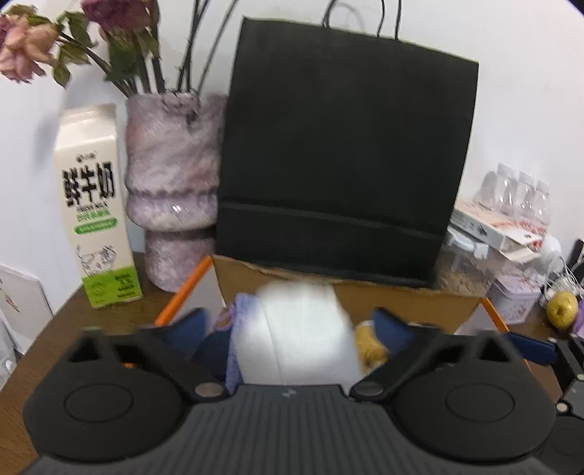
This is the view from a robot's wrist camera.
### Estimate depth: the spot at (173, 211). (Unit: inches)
~10.4 inches.

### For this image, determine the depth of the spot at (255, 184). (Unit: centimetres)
~26.9 centimetres.

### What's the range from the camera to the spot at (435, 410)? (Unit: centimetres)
~4.6 centimetres.

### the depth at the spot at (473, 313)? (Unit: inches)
~10.6 inches.

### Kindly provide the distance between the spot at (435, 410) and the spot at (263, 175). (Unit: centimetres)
~25.0 centimetres.

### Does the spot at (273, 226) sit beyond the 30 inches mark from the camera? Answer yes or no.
No.

